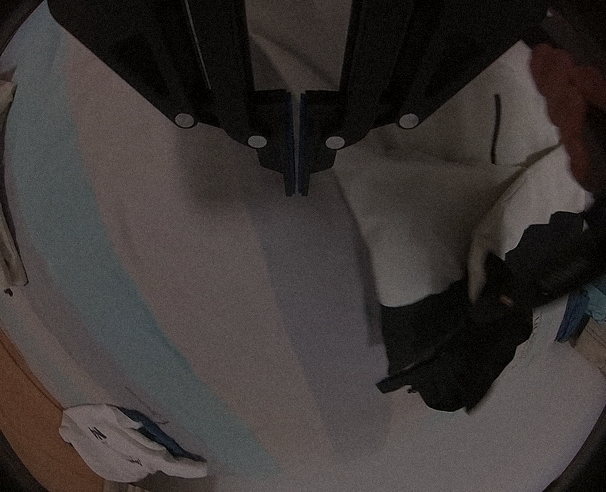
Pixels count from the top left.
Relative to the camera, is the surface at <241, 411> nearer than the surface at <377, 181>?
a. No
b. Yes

a

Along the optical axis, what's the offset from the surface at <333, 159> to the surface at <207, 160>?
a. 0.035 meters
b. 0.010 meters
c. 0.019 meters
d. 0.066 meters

d

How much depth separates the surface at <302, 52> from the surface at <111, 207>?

0.030 meters

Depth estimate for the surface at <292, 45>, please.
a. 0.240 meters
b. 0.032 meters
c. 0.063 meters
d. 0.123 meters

d

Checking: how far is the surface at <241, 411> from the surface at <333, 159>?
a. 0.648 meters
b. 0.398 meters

b

